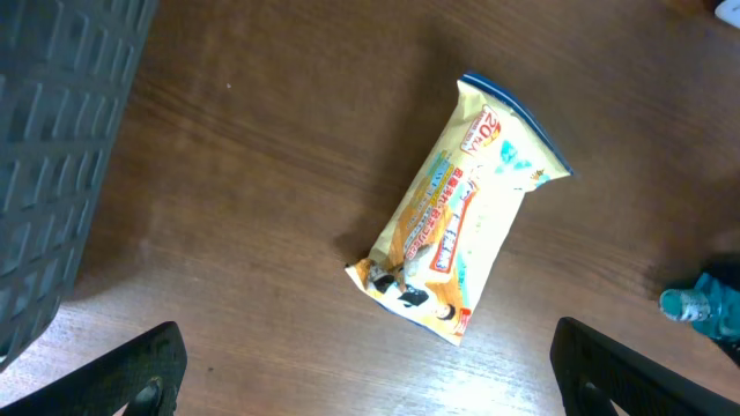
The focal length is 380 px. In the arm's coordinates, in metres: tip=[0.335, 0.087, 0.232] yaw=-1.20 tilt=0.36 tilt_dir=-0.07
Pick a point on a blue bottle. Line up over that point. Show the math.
Blue bottle: pixel (705, 305)
Spot straight below the gripper: (327, 209)
Offset right in the picture ~ 0.381 m
Offset up in the picture ~ -0.101 m
Picture right, in the arm's axes = (cos(yaw), sin(yaw)) = (cos(-1.20), sin(-1.20)) = (0.362, -0.932)
Picture up, in the arm's axes = (-sin(yaw), cos(yaw)) = (0.932, 0.362)
Move = offset right * picture right + offset up * picture up = 0.381 * (0.362, -0.932) + (-0.101) * (0.932, 0.362) = (0.044, -0.392) m
Goal = tip + move = (0.335, 0.087) + (0.044, -0.392) = (0.379, -0.305) m
Distance to move = sqrt(0.044**2 + (-0.392)**2) = 0.394 m
Lined up already (within 0.02 m)? 0.394 >= 0.02, so no
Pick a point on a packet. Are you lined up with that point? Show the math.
Packet: pixel (422, 272)
Spot straight below the gripper: (327, 209)
Offset right in the picture ~ 0.072 m
Offset up in the picture ~ -0.043 m
Picture right, in the arm's axes = (cos(yaw), sin(yaw)) = (cos(-1.20), sin(-1.20)) = (0.362, -0.932)
Picture up, in the arm's axes = (-sin(yaw), cos(yaw)) = (0.932, 0.362)
Move = offset right * picture right + offset up * picture up = 0.072 * (0.362, -0.932) + (-0.043) * (0.932, 0.362) = (-0.014, -0.083) m
Goal = tip + move = (0.335, 0.087) + (-0.014, -0.083) = (0.321, 0.004) m
Distance to move = sqrt((-0.014)**2 + (-0.083)**2) = 0.084 m
Lined up (within 0.02 m)? 0.084 >= 0.02, so no
